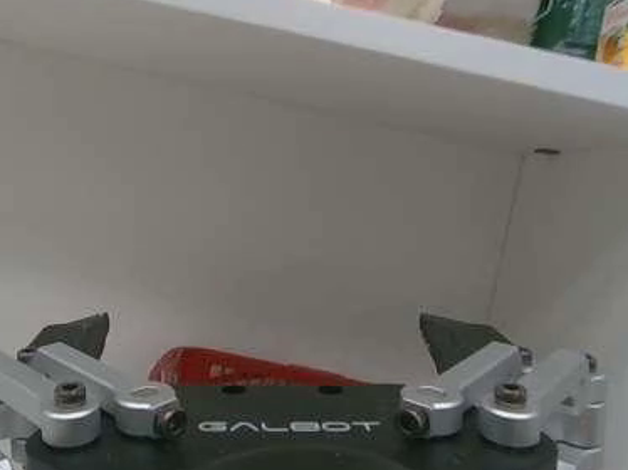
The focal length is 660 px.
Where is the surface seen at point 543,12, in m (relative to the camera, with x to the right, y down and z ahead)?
(0.146, -0.143, 0.429)

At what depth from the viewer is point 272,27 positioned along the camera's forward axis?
300 mm

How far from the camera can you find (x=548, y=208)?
0.509m

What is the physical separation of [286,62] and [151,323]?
267mm

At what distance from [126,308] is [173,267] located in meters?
0.051

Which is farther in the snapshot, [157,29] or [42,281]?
[42,281]

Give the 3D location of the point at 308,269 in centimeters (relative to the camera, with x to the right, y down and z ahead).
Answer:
(-0.6, 2.8, 55.3)

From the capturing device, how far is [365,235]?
55.6 cm

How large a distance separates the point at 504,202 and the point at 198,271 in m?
0.259

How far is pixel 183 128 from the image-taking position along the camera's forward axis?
529 mm

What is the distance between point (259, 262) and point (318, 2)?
0.284 metres

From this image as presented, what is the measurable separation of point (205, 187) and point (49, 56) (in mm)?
168

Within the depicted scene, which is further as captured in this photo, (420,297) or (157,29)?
(420,297)

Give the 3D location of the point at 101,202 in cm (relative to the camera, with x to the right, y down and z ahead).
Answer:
(-17.4, -2.6, 52.7)

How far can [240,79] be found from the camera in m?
0.463

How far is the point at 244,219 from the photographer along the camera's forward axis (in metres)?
0.543

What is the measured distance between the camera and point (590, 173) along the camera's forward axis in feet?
1.513

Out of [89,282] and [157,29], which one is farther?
[89,282]

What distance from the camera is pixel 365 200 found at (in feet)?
1.814

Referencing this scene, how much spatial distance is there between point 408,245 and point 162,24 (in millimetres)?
300

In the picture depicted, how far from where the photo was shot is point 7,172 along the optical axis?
516mm
